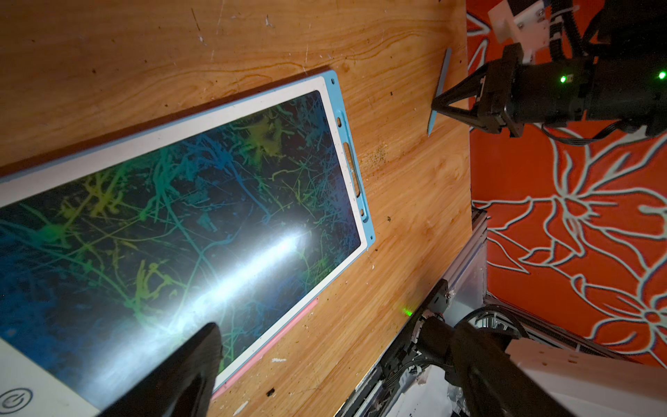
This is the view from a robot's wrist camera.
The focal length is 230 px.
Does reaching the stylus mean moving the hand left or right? right
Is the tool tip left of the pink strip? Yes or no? no
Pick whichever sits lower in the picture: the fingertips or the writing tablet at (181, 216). the fingertips
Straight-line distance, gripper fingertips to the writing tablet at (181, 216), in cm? 13.0 centimeters
